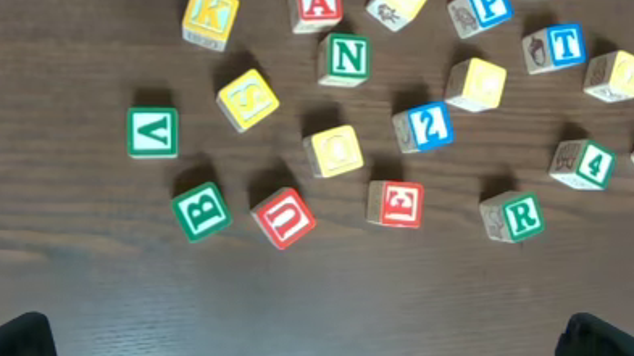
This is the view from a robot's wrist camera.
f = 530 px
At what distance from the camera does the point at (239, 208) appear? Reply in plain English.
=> Looks like 37 centimetres.
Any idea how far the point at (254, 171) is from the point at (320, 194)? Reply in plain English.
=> Roughly 5 centimetres.
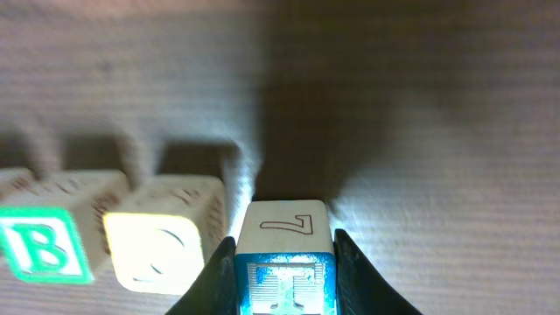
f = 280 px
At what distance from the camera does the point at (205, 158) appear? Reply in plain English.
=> Looks like 11 centimetres.
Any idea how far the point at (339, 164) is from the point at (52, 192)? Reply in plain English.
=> Roughly 10 centimetres.
